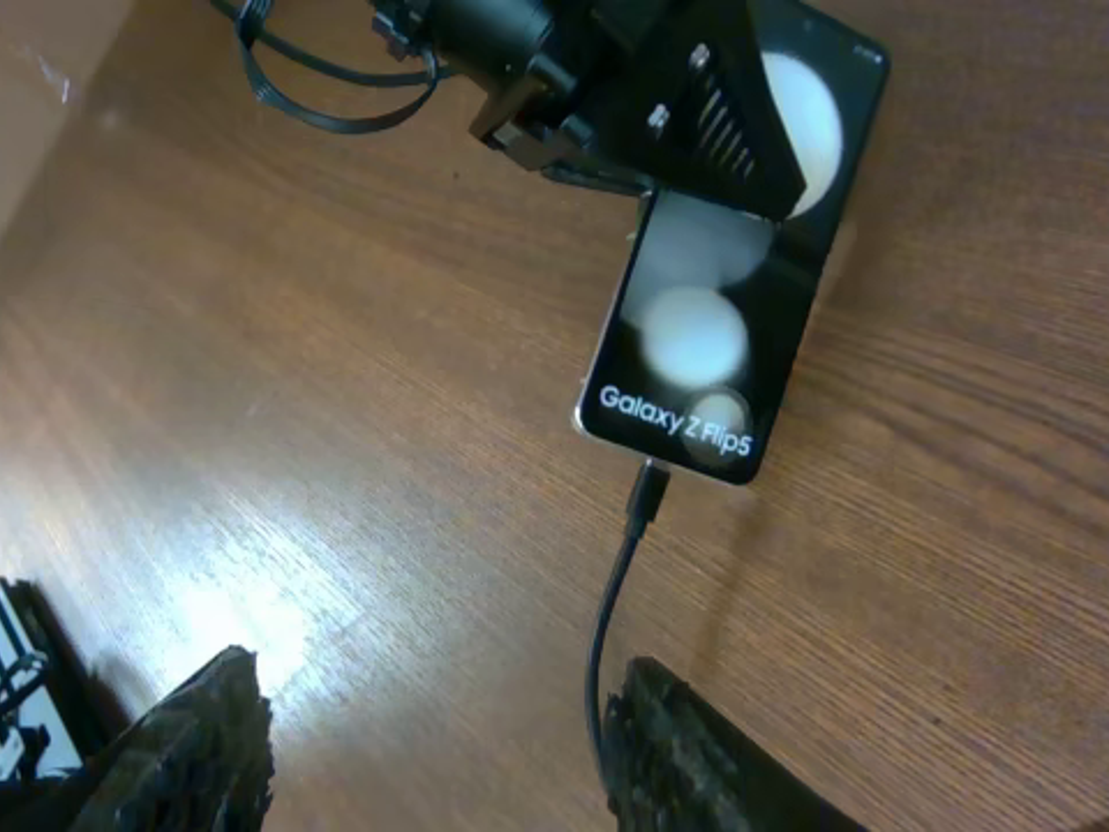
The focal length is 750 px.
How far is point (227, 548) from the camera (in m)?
0.411
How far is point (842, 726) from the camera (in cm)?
22.8
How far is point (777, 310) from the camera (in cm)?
23.3
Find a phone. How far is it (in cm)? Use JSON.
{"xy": [710, 310], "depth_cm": 23.2}
